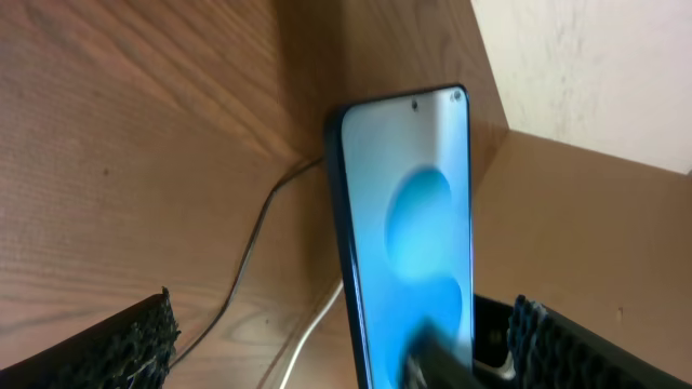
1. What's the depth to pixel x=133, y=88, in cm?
24.9 cm
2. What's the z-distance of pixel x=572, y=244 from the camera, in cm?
72.9 cm
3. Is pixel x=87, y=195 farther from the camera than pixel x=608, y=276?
no
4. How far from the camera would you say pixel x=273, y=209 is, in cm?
39.8 cm
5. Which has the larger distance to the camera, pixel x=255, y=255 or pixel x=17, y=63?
pixel x=255, y=255
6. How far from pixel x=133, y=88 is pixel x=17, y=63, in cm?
6.0 cm
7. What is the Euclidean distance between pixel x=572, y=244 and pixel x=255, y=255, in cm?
66.1 cm
